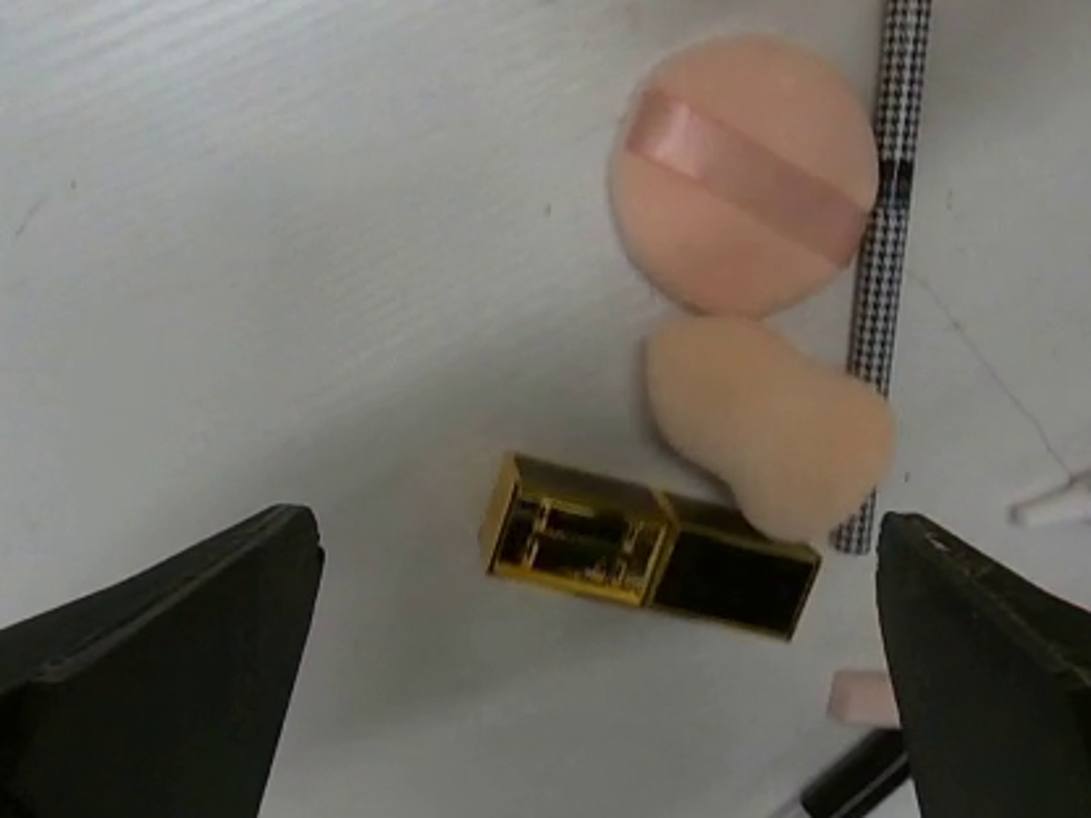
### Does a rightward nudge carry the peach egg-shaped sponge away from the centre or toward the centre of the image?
away from the centre

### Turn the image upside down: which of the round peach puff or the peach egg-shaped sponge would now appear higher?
the peach egg-shaped sponge

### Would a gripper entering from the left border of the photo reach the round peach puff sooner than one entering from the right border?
no

